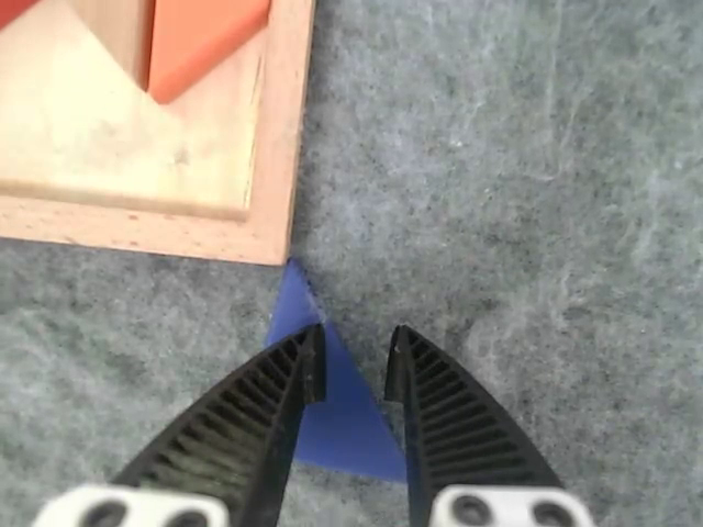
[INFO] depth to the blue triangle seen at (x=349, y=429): 13cm
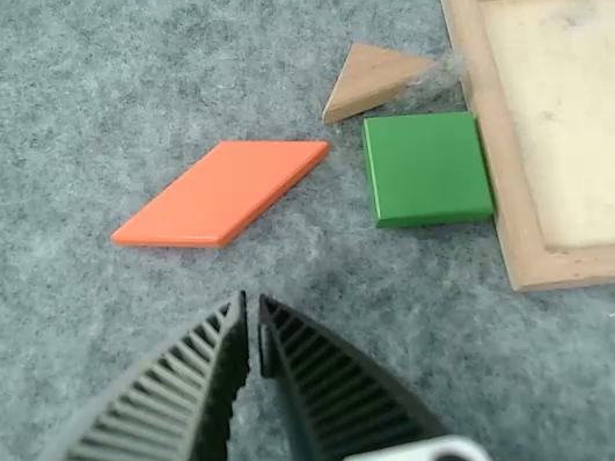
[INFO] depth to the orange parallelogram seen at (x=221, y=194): 16cm
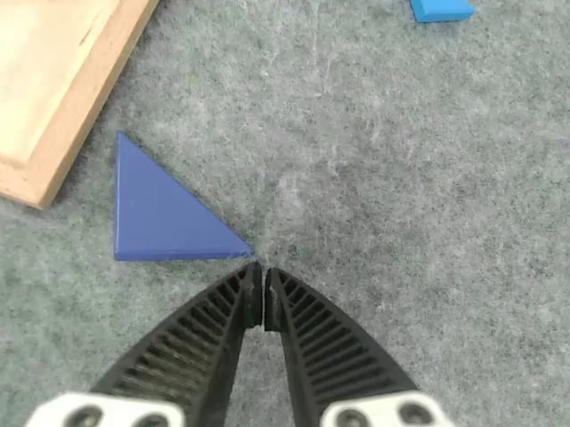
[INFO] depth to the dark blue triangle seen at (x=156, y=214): 15cm
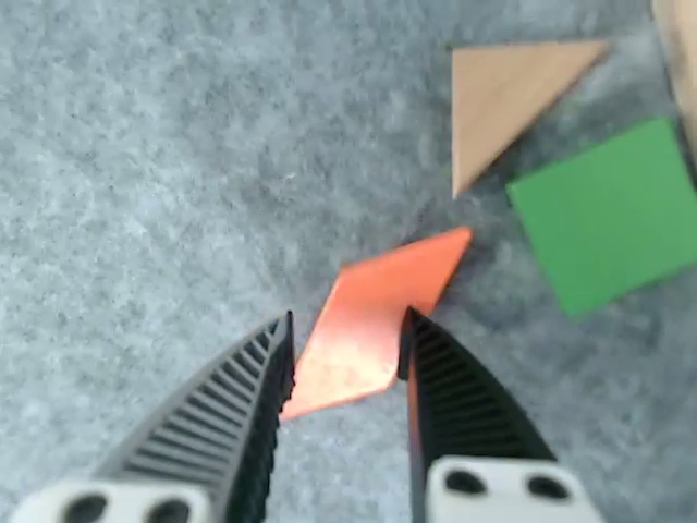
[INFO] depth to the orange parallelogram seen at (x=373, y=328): 13cm
